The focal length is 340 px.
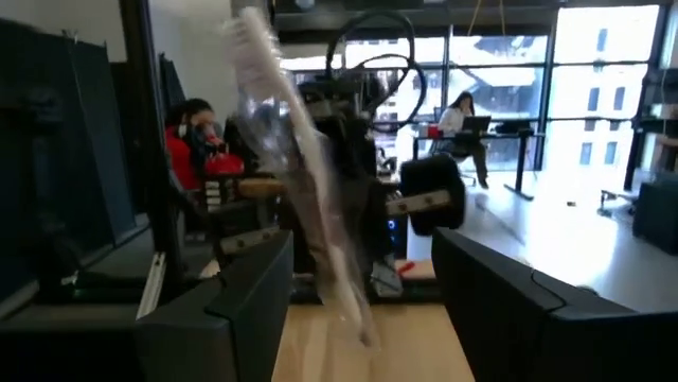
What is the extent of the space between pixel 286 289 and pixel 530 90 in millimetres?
4757

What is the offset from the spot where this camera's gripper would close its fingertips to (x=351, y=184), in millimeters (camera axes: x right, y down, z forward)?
(-1, -21, 124)

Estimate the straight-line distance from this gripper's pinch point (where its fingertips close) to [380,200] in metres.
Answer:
0.132

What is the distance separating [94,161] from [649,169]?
16.878 feet

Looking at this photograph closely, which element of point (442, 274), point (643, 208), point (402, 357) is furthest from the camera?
point (643, 208)

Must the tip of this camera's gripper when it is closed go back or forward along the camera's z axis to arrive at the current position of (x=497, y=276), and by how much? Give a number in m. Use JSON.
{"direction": "back", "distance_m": 0.036}

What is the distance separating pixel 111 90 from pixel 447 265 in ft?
13.104

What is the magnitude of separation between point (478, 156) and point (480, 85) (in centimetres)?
106.1

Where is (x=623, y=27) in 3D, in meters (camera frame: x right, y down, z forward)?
(3.148, -1.760, 3.738)

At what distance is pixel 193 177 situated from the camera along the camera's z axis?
1.784 m

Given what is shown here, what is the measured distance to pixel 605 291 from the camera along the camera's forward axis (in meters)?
2.027

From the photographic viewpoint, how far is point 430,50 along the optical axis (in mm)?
4094

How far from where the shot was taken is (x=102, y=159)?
3.135m

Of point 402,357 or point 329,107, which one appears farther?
point 402,357

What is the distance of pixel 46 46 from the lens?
8.735 feet

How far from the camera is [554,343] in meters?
0.058

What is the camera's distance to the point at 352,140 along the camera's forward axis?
256 millimetres

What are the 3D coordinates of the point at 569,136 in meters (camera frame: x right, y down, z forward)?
(2.792, -0.617, 4.089)

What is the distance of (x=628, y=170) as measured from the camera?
346.1 centimetres

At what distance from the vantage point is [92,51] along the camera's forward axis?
10.111ft

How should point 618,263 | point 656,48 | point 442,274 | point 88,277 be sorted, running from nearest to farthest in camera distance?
point 442,274
point 88,277
point 618,263
point 656,48

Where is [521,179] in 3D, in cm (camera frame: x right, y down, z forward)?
(208.9, -9.1, 386.5)

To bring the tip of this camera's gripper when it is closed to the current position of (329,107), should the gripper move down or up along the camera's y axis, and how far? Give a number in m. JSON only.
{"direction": "up", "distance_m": 0.079}

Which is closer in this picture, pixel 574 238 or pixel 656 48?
pixel 574 238

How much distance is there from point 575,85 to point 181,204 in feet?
15.382

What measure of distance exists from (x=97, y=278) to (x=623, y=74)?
5.088m
